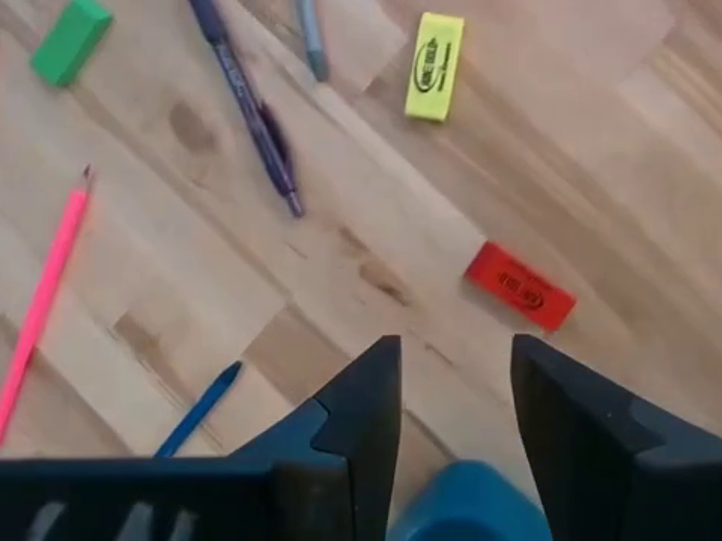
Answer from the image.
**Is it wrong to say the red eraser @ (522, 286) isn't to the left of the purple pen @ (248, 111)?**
no

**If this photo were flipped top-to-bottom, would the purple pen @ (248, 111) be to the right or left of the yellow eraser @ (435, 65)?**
left

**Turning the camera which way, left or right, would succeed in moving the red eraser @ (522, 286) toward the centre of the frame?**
right

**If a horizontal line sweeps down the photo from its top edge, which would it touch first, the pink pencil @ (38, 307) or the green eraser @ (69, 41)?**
the green eraser

